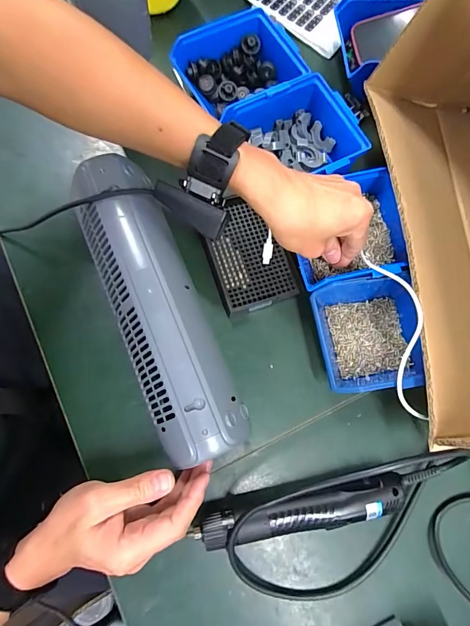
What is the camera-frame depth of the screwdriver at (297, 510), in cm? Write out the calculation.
Edges: (190, 530), (405, 490)
Real span across the line of sight ≈ 21.2 cm
Span in pixels = √((405 − 190)² + (530 − 490)²) = 219 px
Focal length ≈ 360 px
Distance = focal length × real span ÷ span in pixels = 360 × 21.2 ÷ 219 = 34.8 cm
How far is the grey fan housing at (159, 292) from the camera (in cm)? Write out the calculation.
Edges: (95, 155), (216, 457)
Real span across the line of sight ≈ 32.1 cm
Span in pixels = √((216 − 95)² + (457 − 155)²) = 325 px
Distance = focal length × real span ÷ span in pixels = 360 × 32.1 ÷ 325 = 35.6 cm
